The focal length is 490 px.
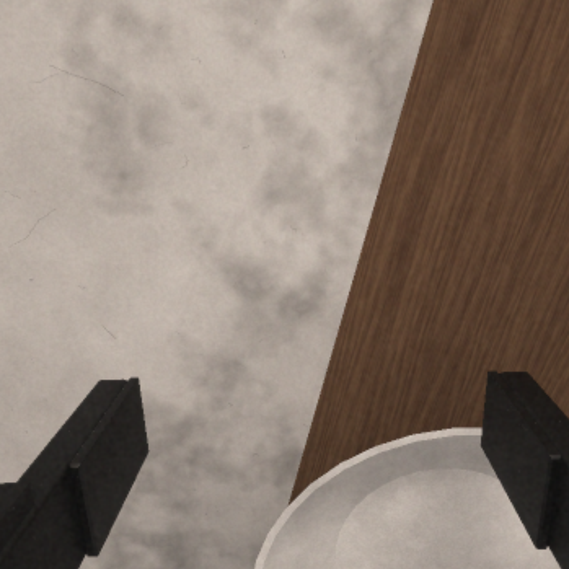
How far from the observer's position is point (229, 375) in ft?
0.613

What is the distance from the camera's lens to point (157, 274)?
0.571 ft

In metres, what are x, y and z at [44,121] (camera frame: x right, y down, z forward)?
(-0.076, -0.052, 0.157)

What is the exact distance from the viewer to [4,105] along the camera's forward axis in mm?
156

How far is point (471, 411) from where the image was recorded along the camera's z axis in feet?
0.621

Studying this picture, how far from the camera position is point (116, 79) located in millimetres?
153

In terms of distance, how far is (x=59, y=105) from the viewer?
0.156 meters

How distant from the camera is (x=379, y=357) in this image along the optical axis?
0.182 m

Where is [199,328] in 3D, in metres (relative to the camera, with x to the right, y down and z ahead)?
(-0.031, 0.016, 0.181)

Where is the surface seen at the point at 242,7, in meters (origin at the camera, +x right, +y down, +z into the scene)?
(-0.013, -0.083, 0.145)

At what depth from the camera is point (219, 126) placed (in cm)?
15.6

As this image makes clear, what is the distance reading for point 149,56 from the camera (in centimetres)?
15.0
